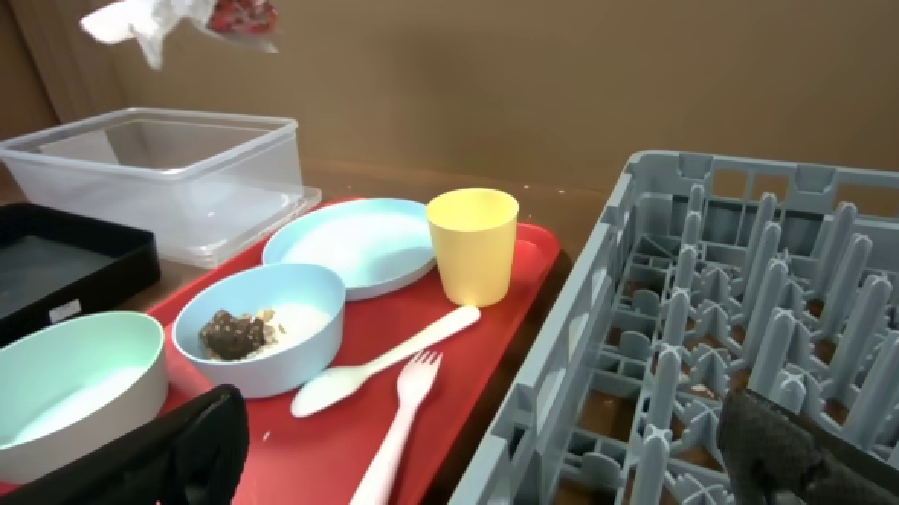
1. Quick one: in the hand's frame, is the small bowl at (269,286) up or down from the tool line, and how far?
5.4 in down
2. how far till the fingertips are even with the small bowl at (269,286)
10.7 in
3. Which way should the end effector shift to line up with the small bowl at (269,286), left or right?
left
